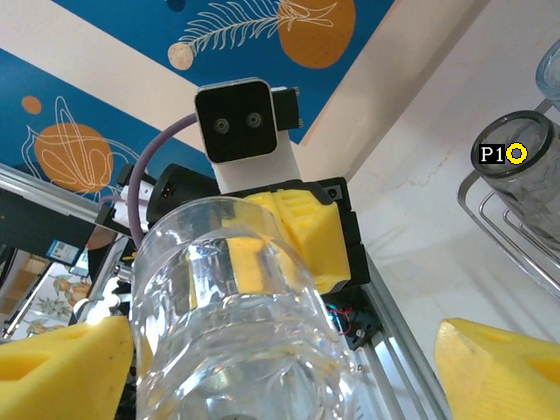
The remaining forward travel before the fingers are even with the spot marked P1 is 0.187 metres.
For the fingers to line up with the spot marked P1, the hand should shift 0.180 metres right.
